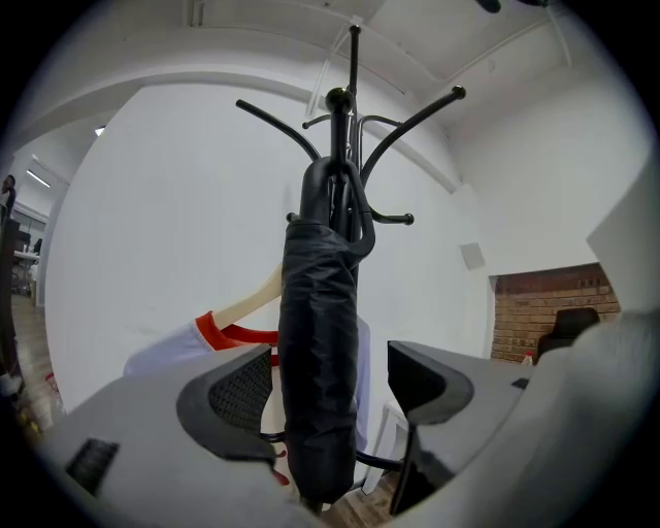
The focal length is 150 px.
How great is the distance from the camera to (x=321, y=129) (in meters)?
0.612

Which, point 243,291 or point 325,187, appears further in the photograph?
point 243,291

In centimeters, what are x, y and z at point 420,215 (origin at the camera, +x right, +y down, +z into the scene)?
(52.6, -28.6, 82.2)

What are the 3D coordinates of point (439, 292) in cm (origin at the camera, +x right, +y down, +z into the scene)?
(63.7, 16.9, 79.4)

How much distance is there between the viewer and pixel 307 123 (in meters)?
0.368

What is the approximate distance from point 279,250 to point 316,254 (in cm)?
38.5

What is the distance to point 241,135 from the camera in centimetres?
45.9

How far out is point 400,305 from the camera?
64.0 centimetres

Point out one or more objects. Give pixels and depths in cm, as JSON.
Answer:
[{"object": "coat stand", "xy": [353, 125], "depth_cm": 21.1}, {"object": "folded black umbrella", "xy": [321, 362], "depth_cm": 9.4}]

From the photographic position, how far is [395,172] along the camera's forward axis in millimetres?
794

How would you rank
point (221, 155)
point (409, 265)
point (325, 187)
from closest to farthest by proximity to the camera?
point (325, 187) → point (221, 155) → point (409, 265)

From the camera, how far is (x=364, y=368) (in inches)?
13.27

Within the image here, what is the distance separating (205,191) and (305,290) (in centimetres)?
53.8

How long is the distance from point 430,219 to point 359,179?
97.7 cm

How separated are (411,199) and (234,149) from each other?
0.910m

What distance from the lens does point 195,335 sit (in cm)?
12.4

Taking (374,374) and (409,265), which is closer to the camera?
(374,374)

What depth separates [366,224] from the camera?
129 millimetres
